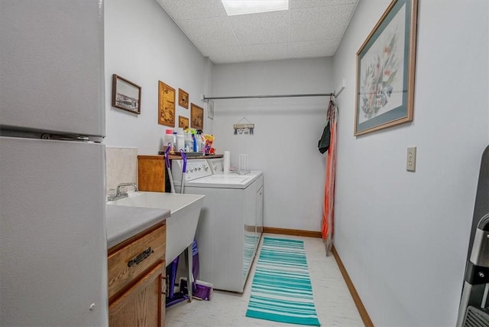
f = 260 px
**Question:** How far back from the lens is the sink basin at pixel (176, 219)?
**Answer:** 5.1 ft

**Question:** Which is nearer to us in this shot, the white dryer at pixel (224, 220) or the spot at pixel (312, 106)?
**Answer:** the white dryer at pixel (224, 220)

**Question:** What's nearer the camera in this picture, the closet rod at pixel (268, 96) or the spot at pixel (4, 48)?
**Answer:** the spot at pixel (4, 48)

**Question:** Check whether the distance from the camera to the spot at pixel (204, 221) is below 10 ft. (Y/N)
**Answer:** Y

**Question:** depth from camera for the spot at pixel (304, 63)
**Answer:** 10.7 ft

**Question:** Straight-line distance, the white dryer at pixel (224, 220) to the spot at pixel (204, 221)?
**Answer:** 0.6 ft

